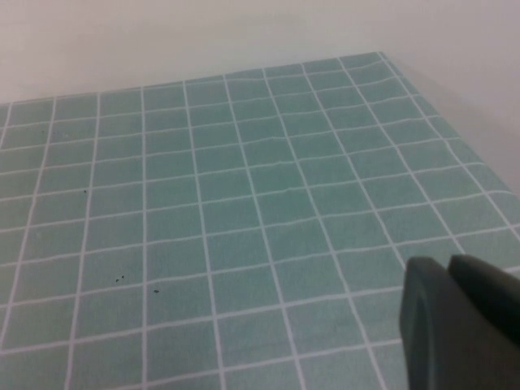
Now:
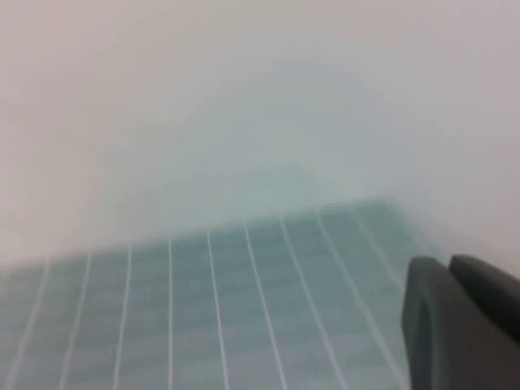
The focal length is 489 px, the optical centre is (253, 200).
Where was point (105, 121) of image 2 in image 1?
out of view
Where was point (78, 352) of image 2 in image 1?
[47, 195]
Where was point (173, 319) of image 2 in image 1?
[147, 166]
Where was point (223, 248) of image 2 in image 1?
[201, 96]
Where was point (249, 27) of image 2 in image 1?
out of view
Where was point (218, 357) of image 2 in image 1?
[194, 203]
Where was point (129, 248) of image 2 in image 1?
[97, 92]
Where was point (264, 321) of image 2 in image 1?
[243, 170]
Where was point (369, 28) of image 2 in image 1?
out of view
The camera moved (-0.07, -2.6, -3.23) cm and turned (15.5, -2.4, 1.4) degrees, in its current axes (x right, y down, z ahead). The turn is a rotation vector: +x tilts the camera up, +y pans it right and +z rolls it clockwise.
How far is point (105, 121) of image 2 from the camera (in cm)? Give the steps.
In image 1: out of view, so can't triangulate
Estimated depth ≈ 58.6 cm
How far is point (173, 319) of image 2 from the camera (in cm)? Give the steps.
In image 1: (147, 166)
Lens distortion: small
With the camera's turn undone = (147, 166) rotated by (-15.5, 2.4, -1.4) degrees = (167, 302)
Parallax in y = 302 - 319 = -17 px
Pixels from centre = 302 - 200 = 102 px
Depth = (focal length · move down - pixels from centre · move ahead) / parallax = (489 · (-2.6) - 102 · (-3.23)) / (-17) = (-1271.4 - (-329.46)) / (-17) = -941.94 / (-17) = 55.4 cm
